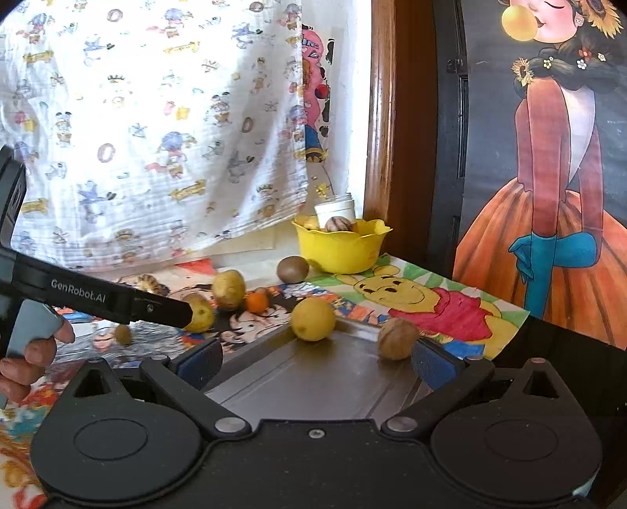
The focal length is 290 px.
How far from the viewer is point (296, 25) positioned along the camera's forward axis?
1.685ft

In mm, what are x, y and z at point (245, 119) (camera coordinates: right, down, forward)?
(-143, -304, 528)

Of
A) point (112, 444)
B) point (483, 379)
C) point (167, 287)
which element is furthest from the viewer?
point (167, 287)

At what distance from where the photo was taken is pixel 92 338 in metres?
0.299

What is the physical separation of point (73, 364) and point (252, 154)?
50.3 centimetres

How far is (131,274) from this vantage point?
19.38 inches

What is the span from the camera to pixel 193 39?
392 mm

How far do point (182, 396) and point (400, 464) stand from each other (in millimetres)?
54

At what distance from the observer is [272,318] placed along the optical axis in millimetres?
417

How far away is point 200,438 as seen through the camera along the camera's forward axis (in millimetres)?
49

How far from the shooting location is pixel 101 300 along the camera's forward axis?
126 millimetres

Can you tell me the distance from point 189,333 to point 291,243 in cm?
40.2

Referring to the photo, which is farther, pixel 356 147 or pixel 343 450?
pixel 356 147

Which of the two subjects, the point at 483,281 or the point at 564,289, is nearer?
the point at 564,289

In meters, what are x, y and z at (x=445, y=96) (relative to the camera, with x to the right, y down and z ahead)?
(0.379, -0.507, 0.692)

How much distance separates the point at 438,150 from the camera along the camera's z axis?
2.492ft

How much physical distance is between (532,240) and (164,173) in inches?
32.85

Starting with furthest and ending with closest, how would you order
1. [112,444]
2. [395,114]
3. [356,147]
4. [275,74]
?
1. [356,147]
2. [395,114]
3. [275,74]
4. [112,444]

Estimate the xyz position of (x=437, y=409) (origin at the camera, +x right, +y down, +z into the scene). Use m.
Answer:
(0.029, 0.034, 0.060)

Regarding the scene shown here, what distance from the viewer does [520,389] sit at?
0.061 meters

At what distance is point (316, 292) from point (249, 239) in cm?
22.2

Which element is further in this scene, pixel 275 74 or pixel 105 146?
pixel 275 74

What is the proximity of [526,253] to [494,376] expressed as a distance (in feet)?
2.400
